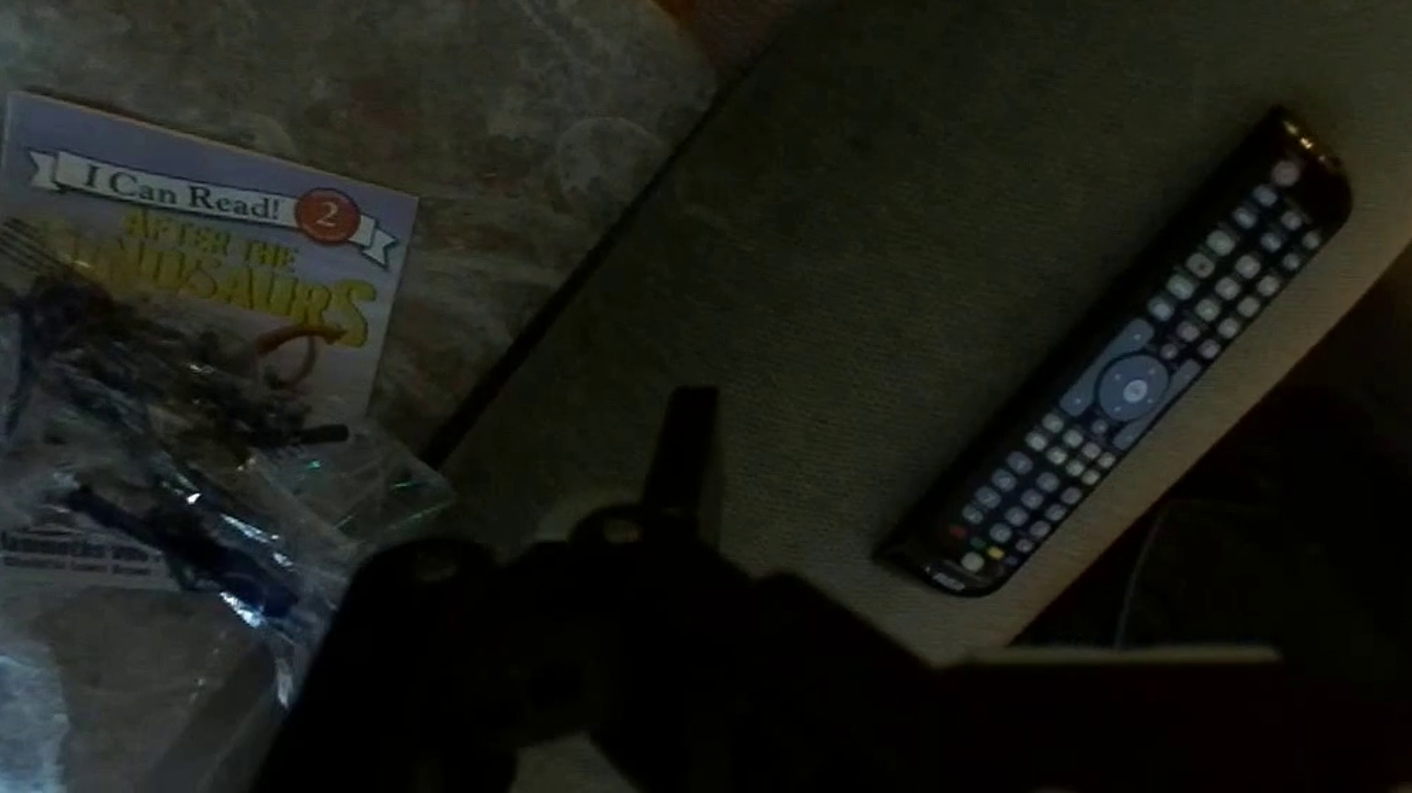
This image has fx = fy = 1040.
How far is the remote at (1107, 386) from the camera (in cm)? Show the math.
Real size ≈ 20.2 cm
Endpoints: (929, 581), (1326, 149)
Apparent size = √((1326 − 929)² + (581 − 149)²) = 587 px
Depth = focal length × real size / apparent size = 1040 × 20.2 / 587 = 35.8 cm
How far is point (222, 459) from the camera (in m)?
0.43
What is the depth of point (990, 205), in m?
0.37
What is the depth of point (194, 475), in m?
0.43
